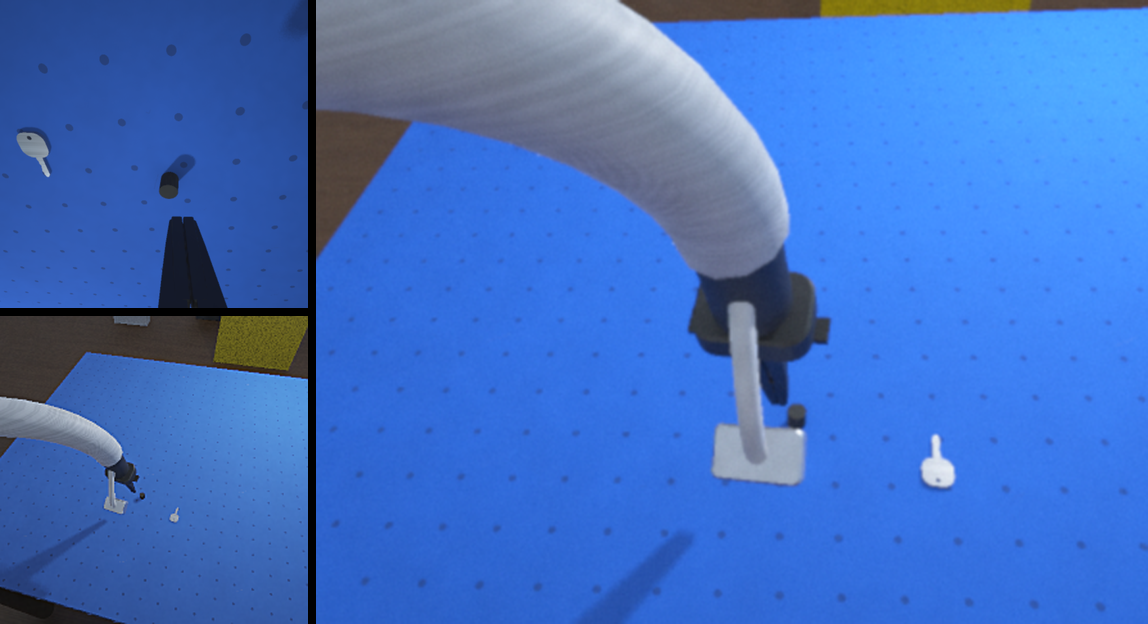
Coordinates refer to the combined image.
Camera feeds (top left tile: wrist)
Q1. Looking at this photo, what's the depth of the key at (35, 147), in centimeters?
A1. 18

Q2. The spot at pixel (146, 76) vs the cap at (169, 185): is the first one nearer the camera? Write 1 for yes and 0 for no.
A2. 1

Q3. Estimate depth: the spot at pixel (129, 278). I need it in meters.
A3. 0.30

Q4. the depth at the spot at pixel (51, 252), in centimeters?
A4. 29

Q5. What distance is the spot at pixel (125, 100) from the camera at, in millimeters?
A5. 146

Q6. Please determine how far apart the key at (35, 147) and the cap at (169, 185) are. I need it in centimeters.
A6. 12

